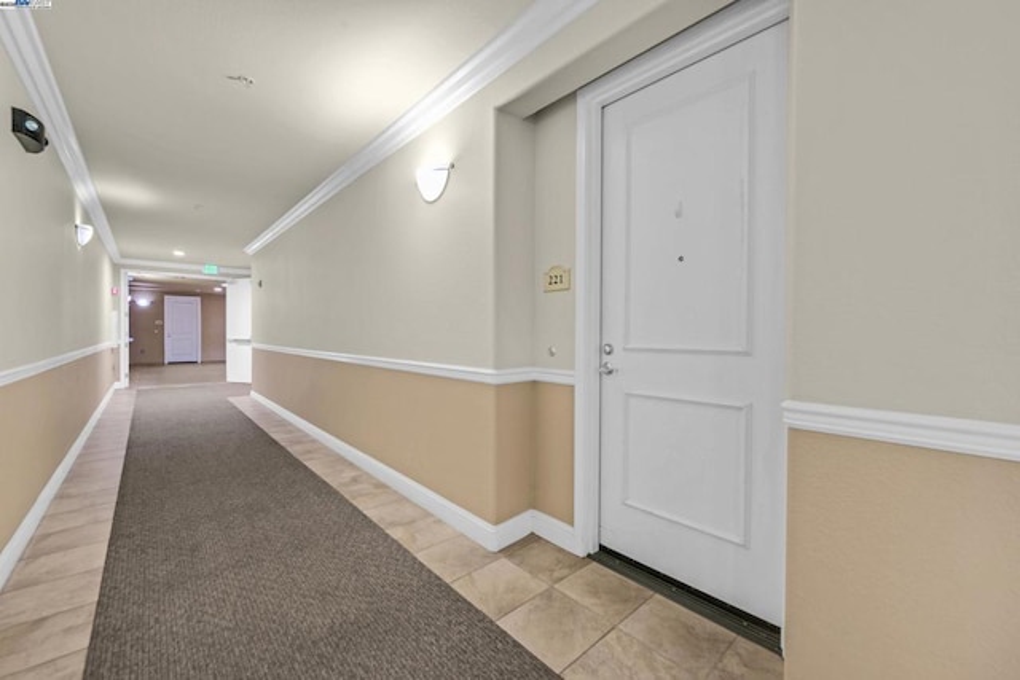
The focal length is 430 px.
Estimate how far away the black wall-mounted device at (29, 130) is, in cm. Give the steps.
Edge pixels: (12, 107), (43, 151)
Real span ≈ 26.1 cm
Span in the image = √((43 - 12)² + (151 - 107)²) = 54 px
Distance from the camera = focal length · real span / span in the image = 430 · 26.1 / 54 = 207.8 cm
